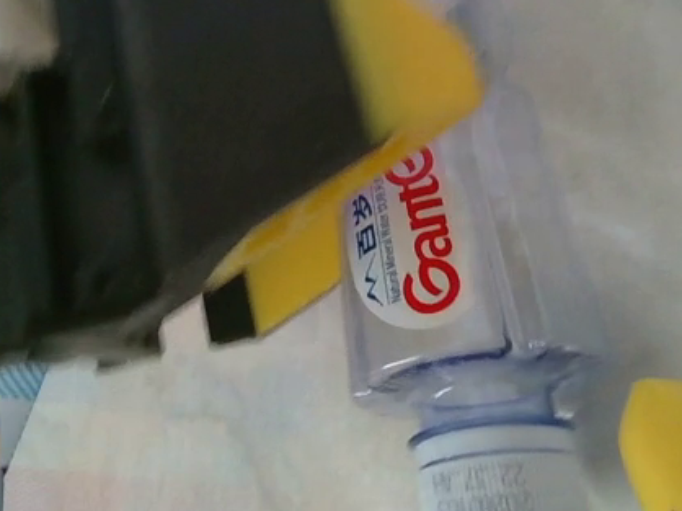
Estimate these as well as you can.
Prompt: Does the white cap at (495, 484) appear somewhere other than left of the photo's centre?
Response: Yes.

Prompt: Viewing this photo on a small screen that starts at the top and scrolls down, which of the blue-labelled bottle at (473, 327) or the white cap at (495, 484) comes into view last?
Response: The white cap.

